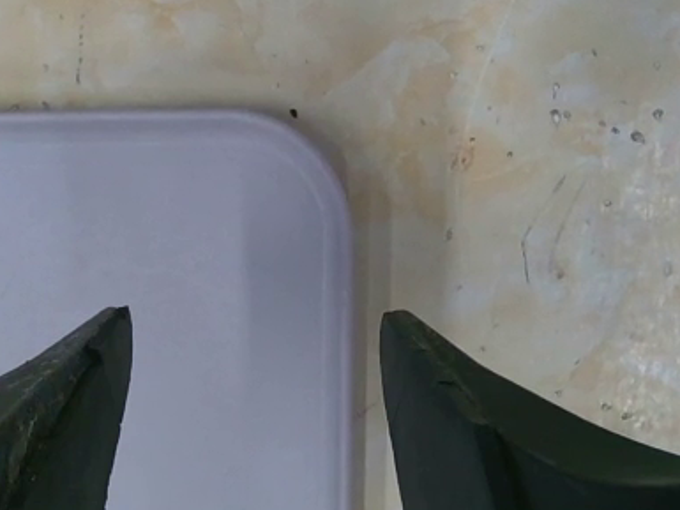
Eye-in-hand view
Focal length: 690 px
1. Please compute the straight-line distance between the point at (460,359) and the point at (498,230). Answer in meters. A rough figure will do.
0.09 m
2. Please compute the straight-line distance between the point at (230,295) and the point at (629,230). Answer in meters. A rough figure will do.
0.11 m
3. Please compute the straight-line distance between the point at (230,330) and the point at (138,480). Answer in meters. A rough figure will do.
0.06 m
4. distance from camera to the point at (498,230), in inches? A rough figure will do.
8 in
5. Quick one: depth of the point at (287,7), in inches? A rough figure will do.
8 in
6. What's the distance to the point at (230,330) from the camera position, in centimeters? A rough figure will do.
21 cm
